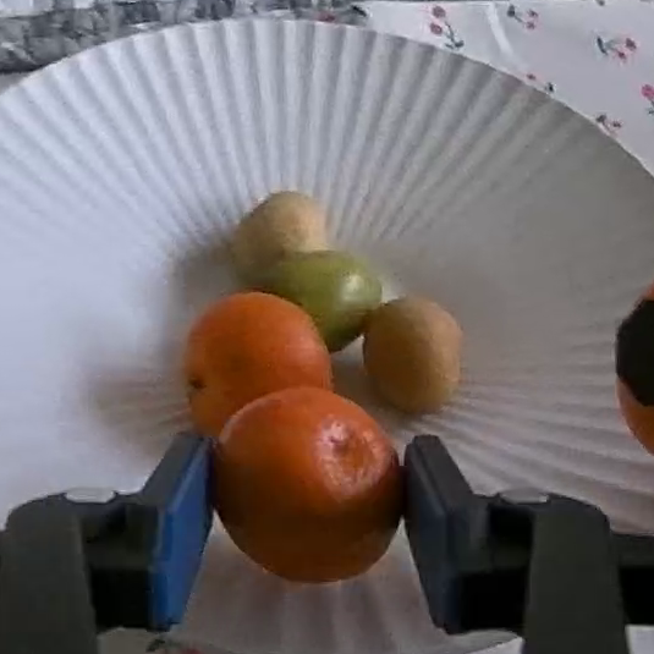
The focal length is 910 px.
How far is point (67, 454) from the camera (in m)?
0.19
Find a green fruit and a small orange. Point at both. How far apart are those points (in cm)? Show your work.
Green fruit: at (331, 287), depth ≈ 22.7 cm
Small orange: at (304, 470), depth ≈ 13.5 cm
Difference in the image plane ≈ 2.4 cm
Depth difference = 22.7 - 13.5 = 9.2 cm
Distance = sqrt(difference in the image plane^2 + depth difference^2) = sqrt(2.4^2 + 9.2^2) = 9.5 cm
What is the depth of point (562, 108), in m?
0.28
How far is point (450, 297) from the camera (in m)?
0.26
